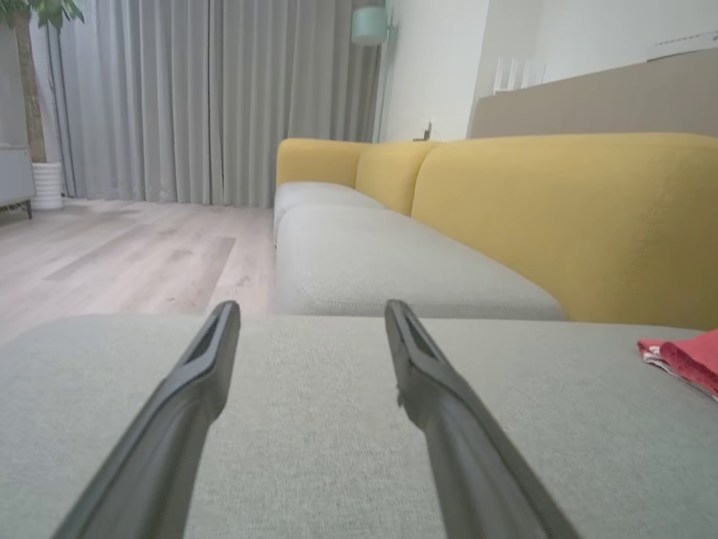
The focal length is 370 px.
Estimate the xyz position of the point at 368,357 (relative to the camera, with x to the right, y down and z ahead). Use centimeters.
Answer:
(0.9, 9.0, 37.5)

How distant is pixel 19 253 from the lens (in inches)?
63.91

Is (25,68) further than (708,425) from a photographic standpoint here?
Yes

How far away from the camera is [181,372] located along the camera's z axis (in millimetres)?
72

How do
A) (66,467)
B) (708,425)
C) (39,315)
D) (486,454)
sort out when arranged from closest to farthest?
1. (486,454)
2. (66,467)
3. (708,425)
4. (39,315)

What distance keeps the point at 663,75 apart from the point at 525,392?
1.066 metres

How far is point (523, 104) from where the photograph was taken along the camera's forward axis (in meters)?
1.535

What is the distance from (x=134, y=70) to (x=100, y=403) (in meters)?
3.855

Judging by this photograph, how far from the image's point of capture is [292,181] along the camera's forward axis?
2.878 metres

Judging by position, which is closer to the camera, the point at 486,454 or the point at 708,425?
the point at 486,454

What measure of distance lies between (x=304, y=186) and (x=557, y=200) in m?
1.762

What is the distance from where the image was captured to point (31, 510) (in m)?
0.176

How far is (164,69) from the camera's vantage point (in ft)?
10.316

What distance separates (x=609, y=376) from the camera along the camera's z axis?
1.297 ft

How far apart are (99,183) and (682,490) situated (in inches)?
164.77

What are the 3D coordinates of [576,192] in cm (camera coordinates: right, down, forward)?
(45.6, -16.1, 83.1)

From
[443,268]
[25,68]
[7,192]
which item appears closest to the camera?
[443,268]

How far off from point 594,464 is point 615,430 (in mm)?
54

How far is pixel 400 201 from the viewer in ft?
6.069

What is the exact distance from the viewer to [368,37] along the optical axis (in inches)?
119.82

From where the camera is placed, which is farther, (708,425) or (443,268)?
(443,268)

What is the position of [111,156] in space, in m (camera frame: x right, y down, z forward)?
(-2.363, -1.096, 3.227)

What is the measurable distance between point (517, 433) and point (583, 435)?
0.181 ft
